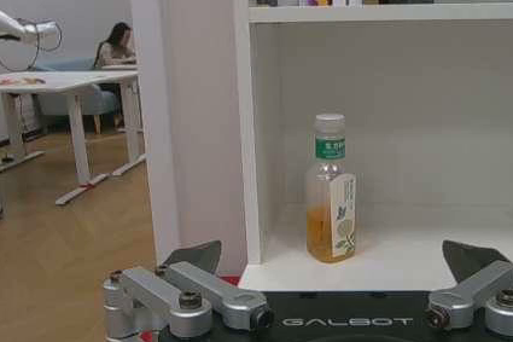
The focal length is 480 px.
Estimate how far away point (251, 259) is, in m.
0.65
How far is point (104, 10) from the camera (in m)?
5.51
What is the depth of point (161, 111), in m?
0.87
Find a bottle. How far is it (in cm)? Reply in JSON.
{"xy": [328, 187], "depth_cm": 63.4}
